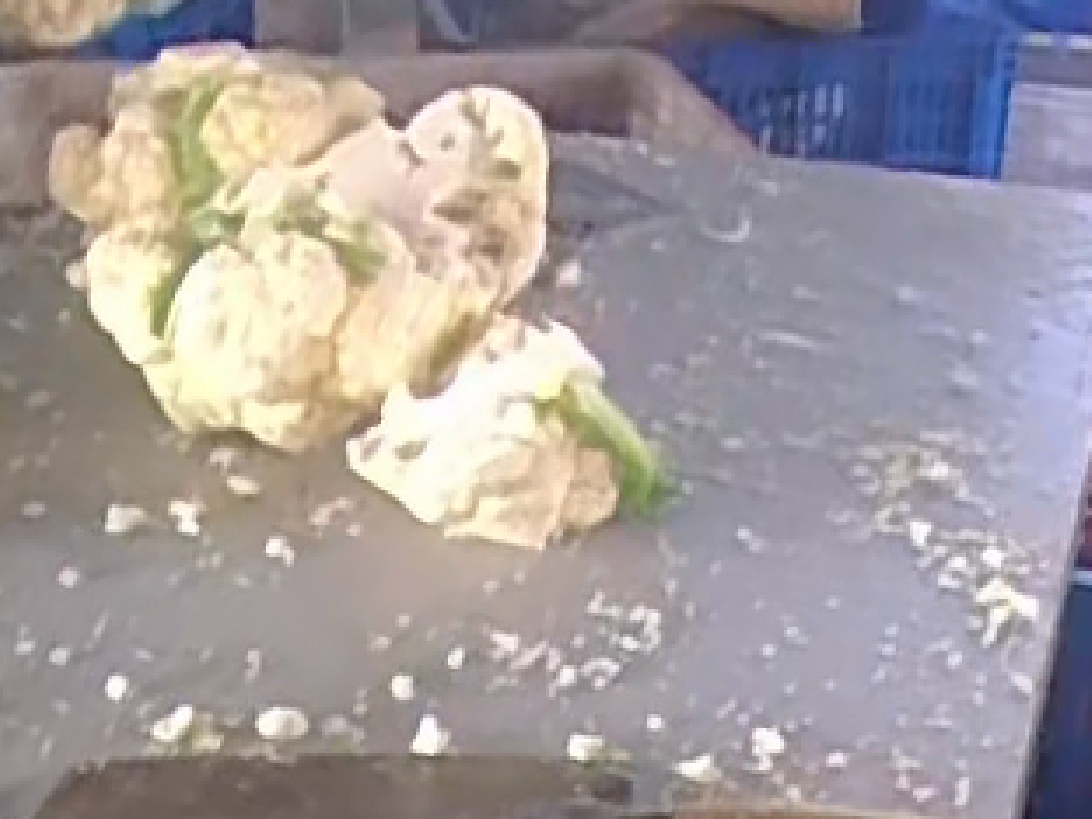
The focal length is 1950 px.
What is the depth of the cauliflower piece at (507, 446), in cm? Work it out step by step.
Edges: (392, 501), (597, 356)
Real span: about 9.7 cm
Apparent span = sqrt((597 - 392)^2 + (501 - 356)^2) = 251 px
Depth = focal length * real span / apparent span = 1950 * 9.7 / 251 = 75.4 cm
